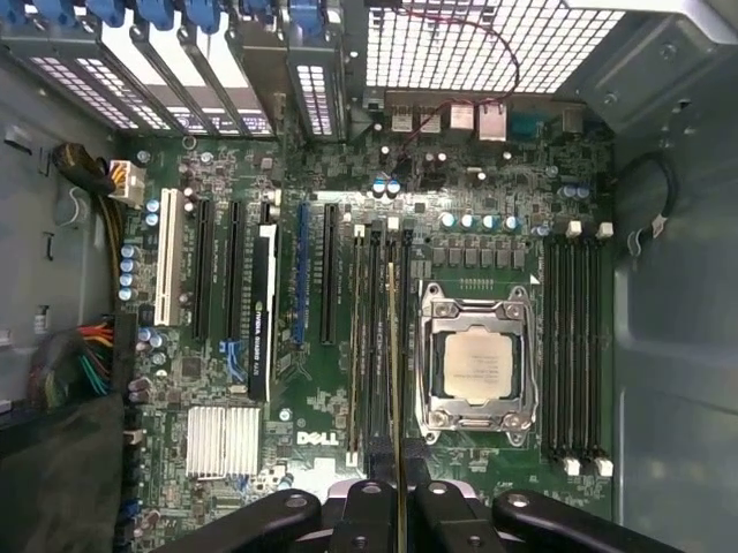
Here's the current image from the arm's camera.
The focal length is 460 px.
Along the optical axis, what's the offset from the spot at (88,440) to the silver-framed processor socket at (479,363)?
A. 0.108 m B. 0.056 m
B

What distance separates the spot at (488,439) from the silver-framed processor socket at (479,363)?
A. 0.026 m B. 0.051 m
B

Where along the depth axis is the spot at (415,199), counting from the camera?
A. 0.302 m B. 0.214 m
A

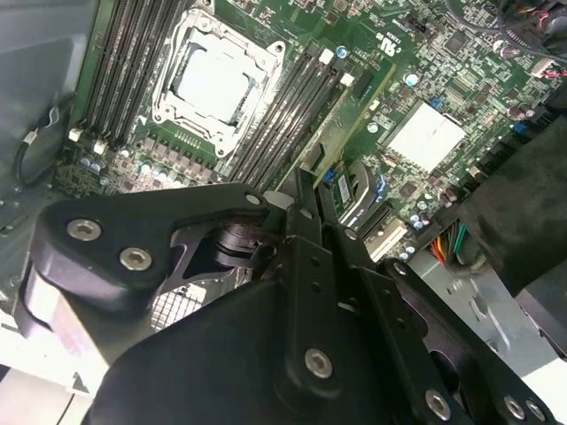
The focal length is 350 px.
Along the optical axis, what's the offset from the spot at (104,92) to the spot at (408,245)?
A. 0.007 m B. 0.066 m C. 0.031 m D. 0.014 m
B

What distance separates the spot at (271,152) from the spot at (519,325)?
A. 0.055 m B. 0.213 m C. 0.109 m
B

Where along the depth axis is the spot at (319,83), counting from the camera?
A. 0.168 m B. 0.110 m C. 0.258 m
C

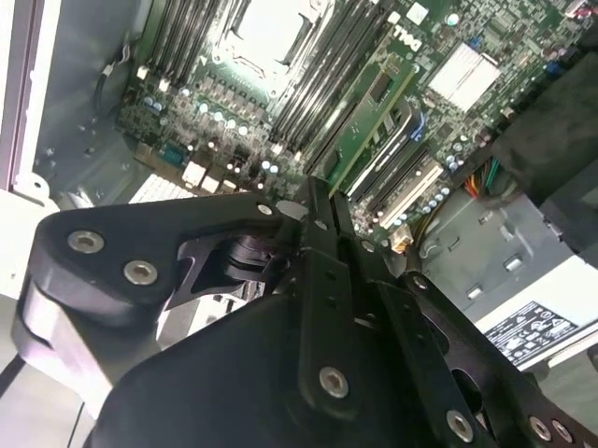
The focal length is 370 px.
Along the optical axis, what's the offset from the spot at (485,265) to the spot at (413,193)?
A. 0.068 m B. 0.146 m C. 0.015 m D. 0.032 m
A

What distance separates the spot at (596,196) from the spot at (485,265)?
A. 0.096 m B. 0.170 m
A

Where along the depth axis is the spot at (47,77), counting from the camera?
A. 0.300 m B. 0.192 m
B

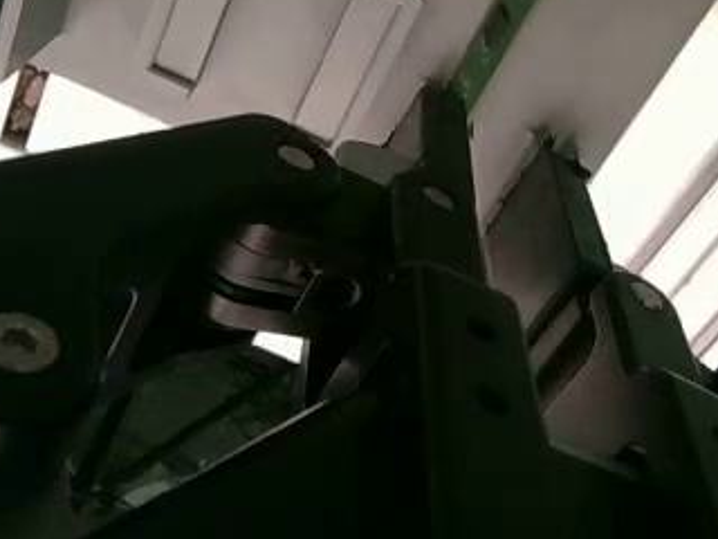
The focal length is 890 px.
Along the optical axis, what's the offset from the spot at (140,151) to the spot at (710,326)?
A. 0.125 m B. 0.208 m
B

What distance separates the spot at (140,151) from the spot at (710,326)?
A. 0.131 m B. 0.257 m
B

Where along the depth axis is the spot at (669,248), counting from the camera?
A. 0.075 m B. 0.290 m C. 0.148 m
B

